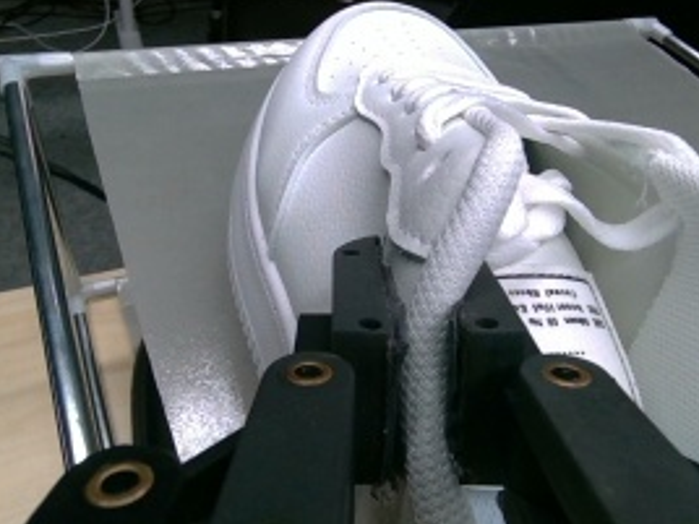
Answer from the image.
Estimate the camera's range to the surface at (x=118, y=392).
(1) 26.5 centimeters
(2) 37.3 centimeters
2
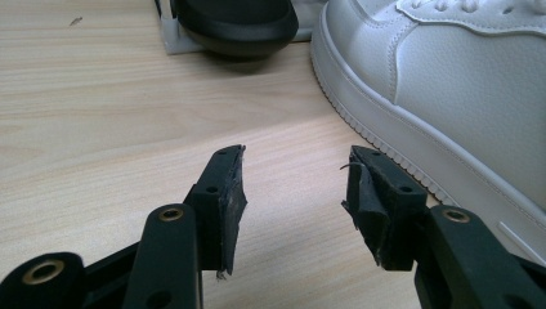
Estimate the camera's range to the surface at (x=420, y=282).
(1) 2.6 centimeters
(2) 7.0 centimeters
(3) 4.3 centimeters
2
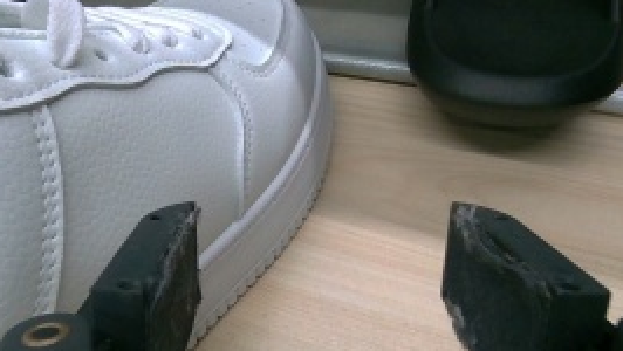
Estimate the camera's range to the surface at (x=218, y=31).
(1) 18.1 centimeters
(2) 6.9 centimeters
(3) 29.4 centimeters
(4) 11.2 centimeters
1
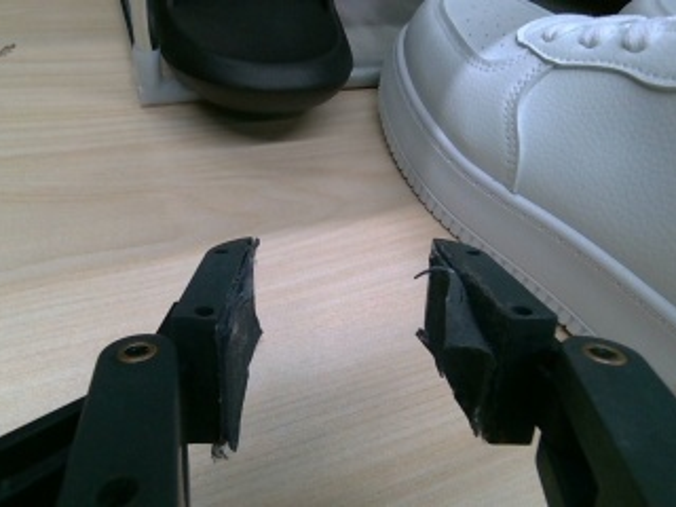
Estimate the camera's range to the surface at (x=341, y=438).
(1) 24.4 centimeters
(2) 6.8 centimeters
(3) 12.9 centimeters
3
